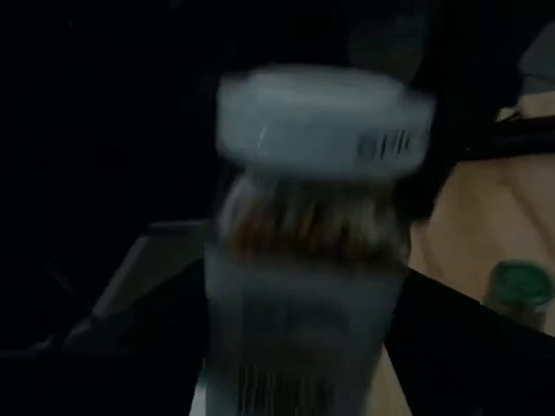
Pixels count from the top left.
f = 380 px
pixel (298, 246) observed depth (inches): 2.9
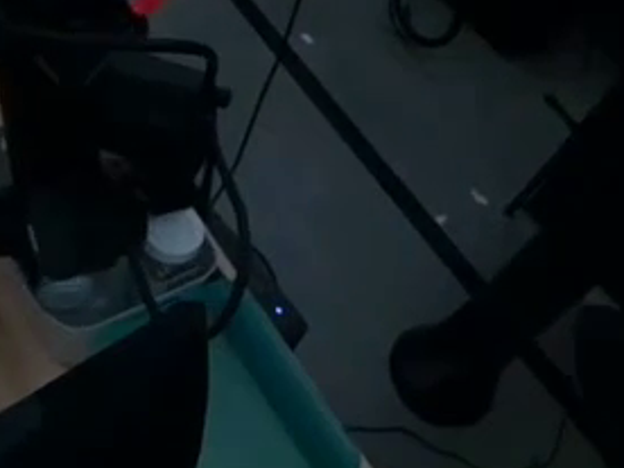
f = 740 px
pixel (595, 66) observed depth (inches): 106.0
